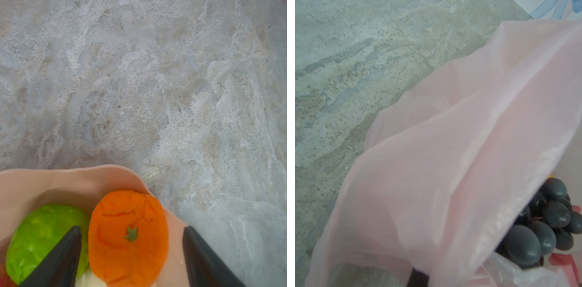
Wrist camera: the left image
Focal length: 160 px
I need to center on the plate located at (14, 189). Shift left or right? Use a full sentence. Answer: The plate located at (14, 189) is positioned to the gripper's left.
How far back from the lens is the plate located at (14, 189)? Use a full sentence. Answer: Measured from the camera, the plate located at (14, 189) is 132 mm away.
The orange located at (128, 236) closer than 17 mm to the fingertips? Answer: No
